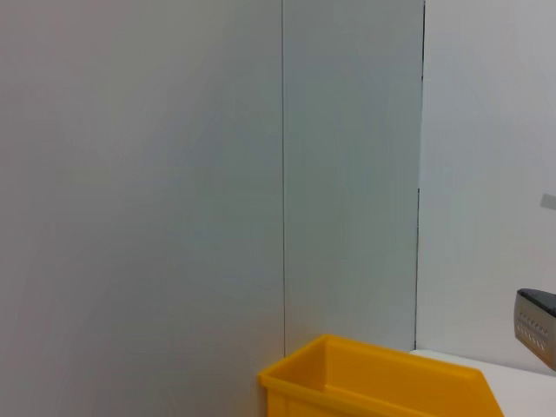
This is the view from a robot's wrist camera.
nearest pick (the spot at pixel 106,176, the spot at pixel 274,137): the spot at pixel 106,176
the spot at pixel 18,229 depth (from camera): 12.5 in
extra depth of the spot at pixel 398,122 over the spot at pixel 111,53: 16.6 in
